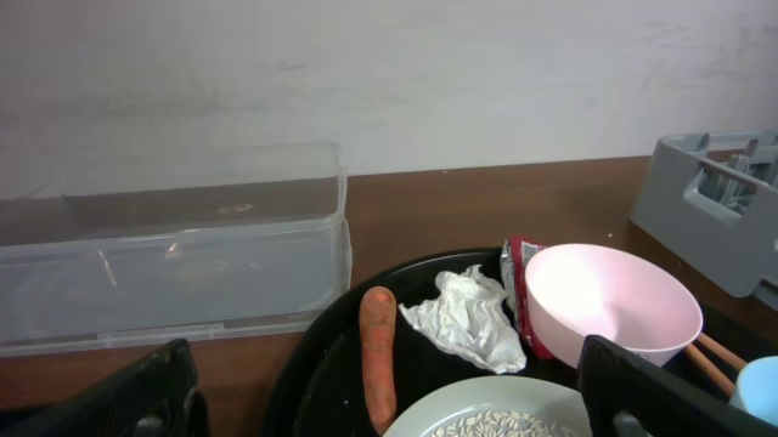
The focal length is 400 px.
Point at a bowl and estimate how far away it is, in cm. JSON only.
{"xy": [601, 293], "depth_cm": 34.0}
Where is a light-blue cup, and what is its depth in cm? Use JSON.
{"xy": [755, 396], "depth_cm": 18.2}
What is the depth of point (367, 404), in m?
0.263
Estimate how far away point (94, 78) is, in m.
0.528
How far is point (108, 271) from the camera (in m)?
0.296
